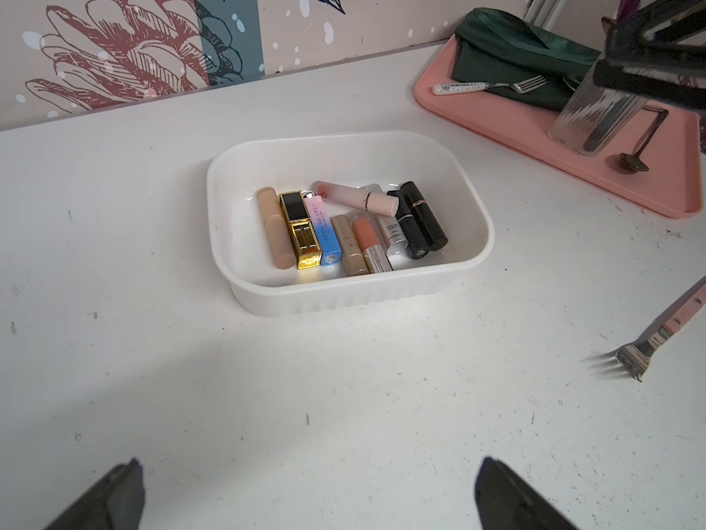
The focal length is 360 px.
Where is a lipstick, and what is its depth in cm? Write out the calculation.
Pixel: (293, 209)
Edges: (289, 192), (311, 267)
Size in pixels = √((311 − 289)² + (267 − 192)²) = 78 px
Physical size ≈ 8.0 cm
Distance from the camera = focal length × physical size / size in pixels = 360 × 8.0 / 78 = 36.9 cm
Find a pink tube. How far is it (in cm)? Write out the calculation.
Pixel: (357, 197)
Edges: (313, 186), (397, 207)
Size in pixels = √((397 − 313)² + (207 − 186)²) = 87 px
Physical size ≈ 9.2 cm
Distance from the camera = focal length × physical size / size in pixels = 360 × 9.2 / 87 = 38.1 cm
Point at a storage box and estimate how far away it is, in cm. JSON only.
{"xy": [392, 157], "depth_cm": 38.5}
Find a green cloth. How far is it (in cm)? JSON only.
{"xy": [509, 51], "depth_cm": 57.4}
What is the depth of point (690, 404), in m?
0.318
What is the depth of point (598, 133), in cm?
46.2
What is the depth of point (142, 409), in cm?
27.5
